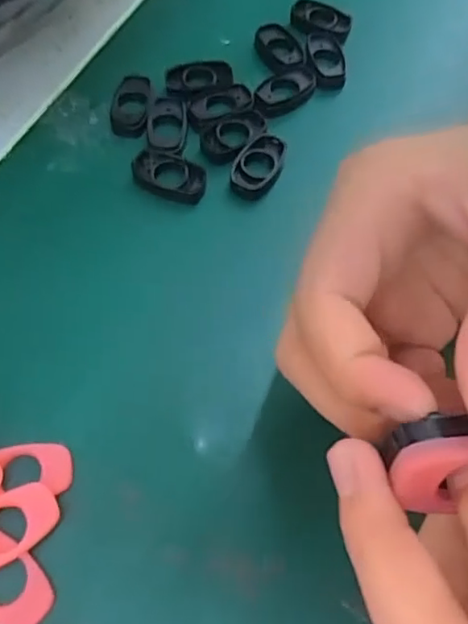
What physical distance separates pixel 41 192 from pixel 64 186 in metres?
0.01

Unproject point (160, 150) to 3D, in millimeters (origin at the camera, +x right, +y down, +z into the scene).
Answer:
(-31, -69, 244)

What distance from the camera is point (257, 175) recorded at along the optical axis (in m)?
0.24

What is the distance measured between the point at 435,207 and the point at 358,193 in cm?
2.0

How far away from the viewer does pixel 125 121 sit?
25.2 cm

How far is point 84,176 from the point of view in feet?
0.82

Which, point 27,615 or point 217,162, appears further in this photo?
point 217,162

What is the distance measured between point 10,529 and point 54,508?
0.02 m

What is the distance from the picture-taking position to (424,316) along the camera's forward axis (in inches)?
6.72

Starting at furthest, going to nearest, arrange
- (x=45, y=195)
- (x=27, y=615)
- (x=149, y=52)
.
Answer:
(x=149, y=52)
(x=45, y=195)
(x=27, y=615)

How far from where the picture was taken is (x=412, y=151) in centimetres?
14.0

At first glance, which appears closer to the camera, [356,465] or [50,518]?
[356,465]

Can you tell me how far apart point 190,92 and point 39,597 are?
209 mm

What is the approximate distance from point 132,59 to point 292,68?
2.98 inches

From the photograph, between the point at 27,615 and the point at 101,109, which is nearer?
the point at 27,615

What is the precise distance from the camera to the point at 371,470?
11.9cm

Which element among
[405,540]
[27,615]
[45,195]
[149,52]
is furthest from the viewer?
[149,52]

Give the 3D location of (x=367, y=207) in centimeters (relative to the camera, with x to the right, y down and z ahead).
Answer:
(3.2, -2.5, 13.6)

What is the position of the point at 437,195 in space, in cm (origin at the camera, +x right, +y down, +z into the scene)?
(5.0, -2.8, 13.8)

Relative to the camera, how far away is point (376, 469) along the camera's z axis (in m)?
0.12

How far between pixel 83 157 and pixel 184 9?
9.9cm

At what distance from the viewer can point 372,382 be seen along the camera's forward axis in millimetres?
126

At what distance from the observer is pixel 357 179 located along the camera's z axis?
136mm
